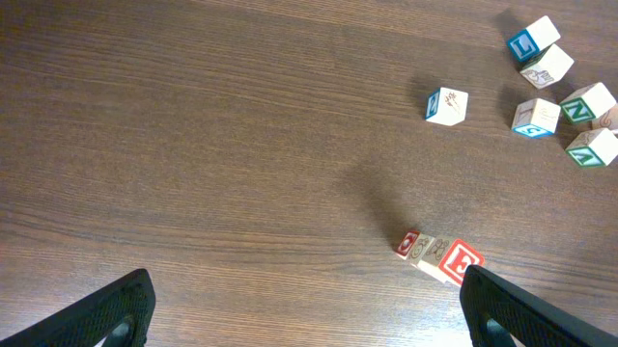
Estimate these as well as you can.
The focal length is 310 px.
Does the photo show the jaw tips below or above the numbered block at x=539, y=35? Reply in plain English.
The jaw tips appear below the numbered block at x=539, y=35 in the photo.
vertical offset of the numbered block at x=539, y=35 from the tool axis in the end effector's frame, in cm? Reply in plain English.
The up/down move of the end effector in its own frame that lines it up with the numbered block at x=539, y=35 is 6.0 cm up.
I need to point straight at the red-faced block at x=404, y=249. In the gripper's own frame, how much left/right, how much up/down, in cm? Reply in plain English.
The in-plane displacement from the gripper axis to the red-faced block at x=404, y=249 amounts to 9.8 cm to the right and 13.9 cm down.
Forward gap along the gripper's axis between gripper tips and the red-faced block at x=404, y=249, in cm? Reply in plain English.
The remaining forward travel before the fingers are even with the red-faced block at x=404, y=249 is 18.5 cm.
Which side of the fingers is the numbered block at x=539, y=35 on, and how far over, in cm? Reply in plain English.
Measured left/right from the fingertips, the numbered block at x=539, y=35 sits 25.3 cm to the right.
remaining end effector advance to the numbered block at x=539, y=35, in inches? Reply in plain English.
Ignoring sideways offset, the numbered block at x=539, y=35 is ahead of the fingertips along the tool axis by 12.0 in.
